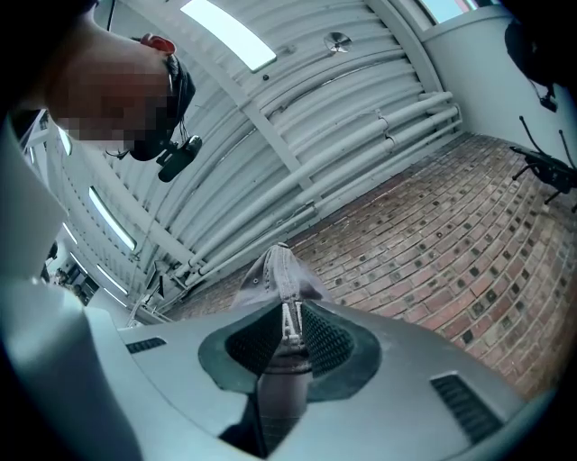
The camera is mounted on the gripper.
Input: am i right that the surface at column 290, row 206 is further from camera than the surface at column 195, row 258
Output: No.
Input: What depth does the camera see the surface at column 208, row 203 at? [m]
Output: 1.44 m.
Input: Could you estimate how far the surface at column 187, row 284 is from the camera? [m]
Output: 1.59 m.
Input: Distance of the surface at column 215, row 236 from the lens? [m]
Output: 1.23 m.
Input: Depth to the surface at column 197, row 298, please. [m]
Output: 1.65 m.
